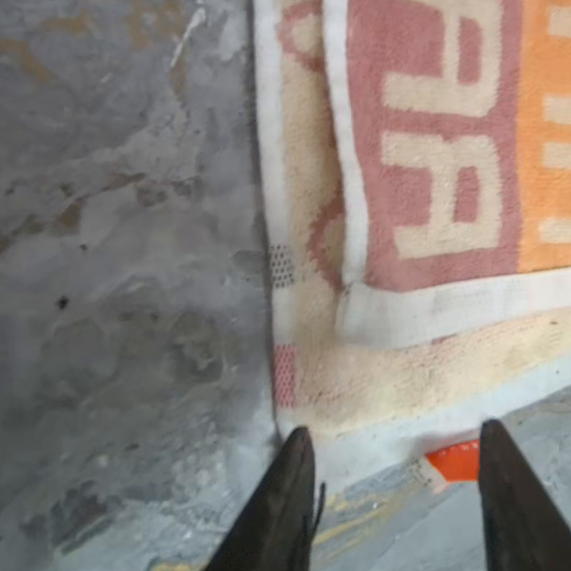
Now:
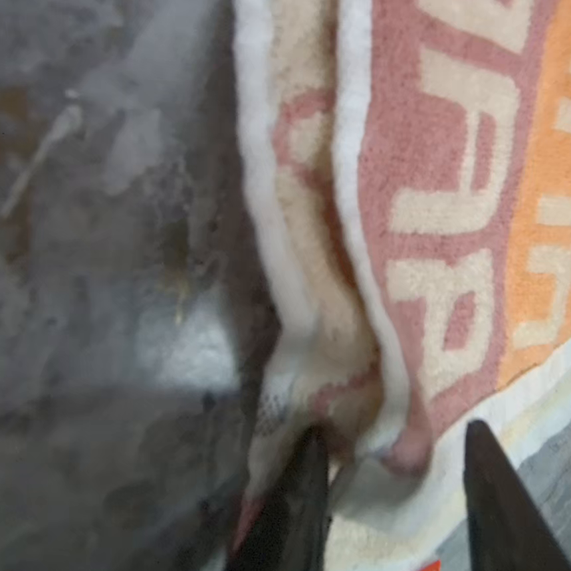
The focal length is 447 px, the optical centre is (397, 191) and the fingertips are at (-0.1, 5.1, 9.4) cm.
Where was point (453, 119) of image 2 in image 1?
[428, 17]
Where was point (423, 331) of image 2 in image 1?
[431, 199]
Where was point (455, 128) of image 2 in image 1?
[430, 24]
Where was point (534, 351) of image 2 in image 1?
[569, 250]
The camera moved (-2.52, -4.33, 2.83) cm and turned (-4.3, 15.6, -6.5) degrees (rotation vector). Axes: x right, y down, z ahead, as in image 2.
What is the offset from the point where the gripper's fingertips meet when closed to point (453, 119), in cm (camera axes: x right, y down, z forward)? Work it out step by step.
In image 1: (428, 17)
Lens distortion: small
Without the rotation = (428, 17) rotated by (4.3, -15.6, 6.5) degrees = (327, -28)
Disparity in y = -28 − 119 = -147 px
Pixels from centre = -28 − 191 = -219 px
Depth = (focal length × move down − pixels from centre × move ahead) ÷ disparity = (447 × (-4.33) − (-219) × 2.83) ÷ (-147) = (-1935.51 − (-619.77)) ÷ (-147) = -1315.74 ÷ (-147) = 9.0 cm
Right of the camera = (x − centre x) × depth ÷ focal length = (453 − 397) × 9.0 ÷ 447 = 1.1 cm
Down from the camera = (y − centre y) × depth ÷ focal length = (119 − 191) × 9.0 ÷ 447 = -1.4 cm
From the fingertips = (right, down, depth) − fingertips = (1.1, -1.4, 9.0) − (-0.1, 5.1, 9.4) = (1.2, -6.5, -0.4) cm
Between the fingers? no
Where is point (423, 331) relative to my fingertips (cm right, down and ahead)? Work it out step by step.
In image 1: (431, 199)
Lens distortion: small
Without the rotation = (431, 199) rotated by (4.3, -15.6, 6.5) degrees = (309, 162)
Disparity in y = 162 − 331 = -169 px
Pixels from centre = 162 − 191 = -29 px
Depth = (focal length × move down − pixels from centre × move ahead) ÷ disparity = (447 × (-4.33) − (-29) × 2.83) ÷ (-169) = (-1935.51 − (-82.07)) ÷ (-169) = -1853.44 ÷ (-169) = 11.0 cm
Right of the camera ≈ 0.7 cm
Down from the camera ≈ 3.2 cm
From the fingertips = (right, down, depth) − fingertips = (0.7, 3.2, 11.0) − (-0.1, 5.1, 9.4) = (0.8, -1.9, 1.6) cm
Between the fingers? no
